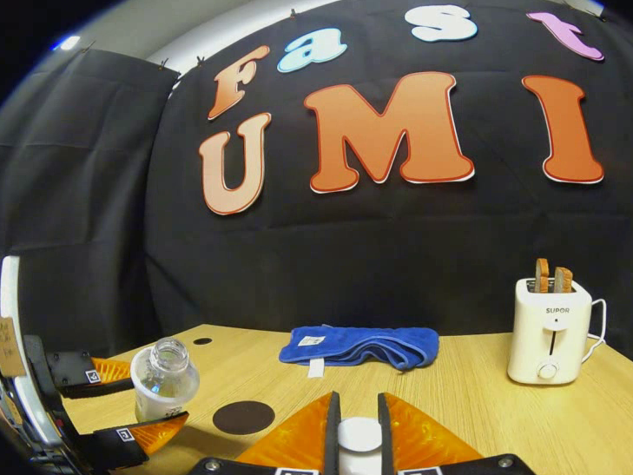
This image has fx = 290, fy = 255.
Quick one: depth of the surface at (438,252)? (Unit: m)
about 0.489 meters
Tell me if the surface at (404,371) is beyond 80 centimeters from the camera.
no
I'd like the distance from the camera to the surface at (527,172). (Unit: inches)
about 15.4 inches
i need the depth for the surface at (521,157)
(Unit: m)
about 0.394 meters
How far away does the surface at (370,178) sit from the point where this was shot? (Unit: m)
about 0.549 meters
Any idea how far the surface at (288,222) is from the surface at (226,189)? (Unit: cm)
about 25.2 centimeters
